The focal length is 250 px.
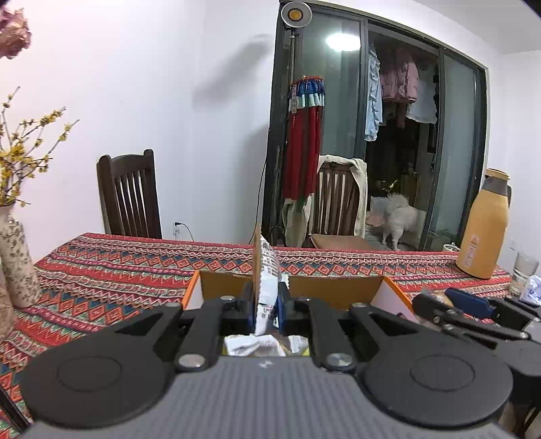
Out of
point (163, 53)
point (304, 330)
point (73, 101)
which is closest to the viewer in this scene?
point (304, 330)

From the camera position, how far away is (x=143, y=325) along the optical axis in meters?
0.08

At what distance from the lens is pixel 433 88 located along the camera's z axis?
7.306ft

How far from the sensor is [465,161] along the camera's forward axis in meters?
1.97

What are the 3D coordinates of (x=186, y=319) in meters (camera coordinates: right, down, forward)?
(-0.031, 0.036, 0.088)

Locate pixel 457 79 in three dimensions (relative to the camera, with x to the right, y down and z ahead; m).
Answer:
(1.941, -1.490, 1.689)

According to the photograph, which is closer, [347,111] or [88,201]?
[88,201]

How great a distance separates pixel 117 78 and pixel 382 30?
7.712 ft

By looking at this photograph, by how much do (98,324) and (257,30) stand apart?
206.9cm

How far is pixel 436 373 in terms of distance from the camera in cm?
4.5

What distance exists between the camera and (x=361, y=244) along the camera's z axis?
5.094 ft

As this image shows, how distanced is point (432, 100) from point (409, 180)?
1.51m

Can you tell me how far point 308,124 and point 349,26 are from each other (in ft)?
4.14

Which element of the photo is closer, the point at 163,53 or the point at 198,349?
the point at 198,349

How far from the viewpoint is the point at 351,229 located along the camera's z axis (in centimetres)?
170.6

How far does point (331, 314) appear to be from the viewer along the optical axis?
0.290ft

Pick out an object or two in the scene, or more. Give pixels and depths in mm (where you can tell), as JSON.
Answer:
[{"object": "orange-edged cardboard box", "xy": [337, 292], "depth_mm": 412}, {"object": "flower vase", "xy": [15, 263]}, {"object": "thin white packet", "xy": [267, 266]}]

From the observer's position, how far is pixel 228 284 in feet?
1.31
